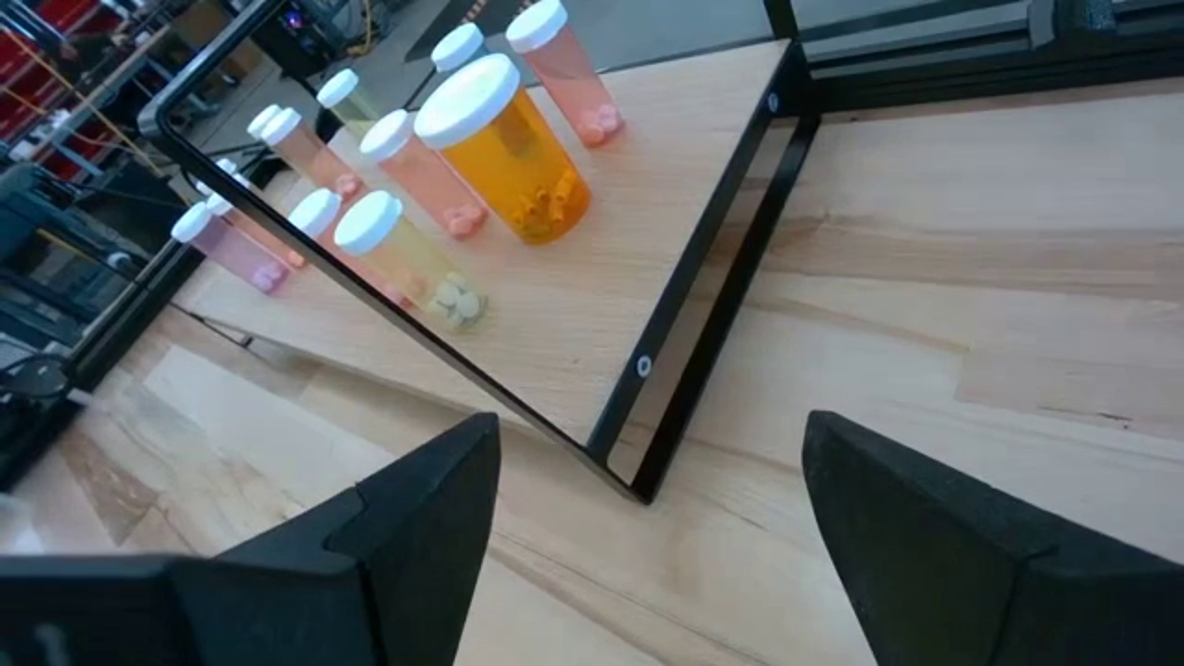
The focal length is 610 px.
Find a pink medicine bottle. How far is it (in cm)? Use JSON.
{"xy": [396, 150], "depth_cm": 23.6}
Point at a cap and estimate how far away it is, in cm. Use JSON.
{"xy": [470, 98], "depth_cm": 19.7}
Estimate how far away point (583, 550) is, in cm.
22.4
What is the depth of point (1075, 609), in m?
0.052
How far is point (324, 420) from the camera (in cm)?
32.7
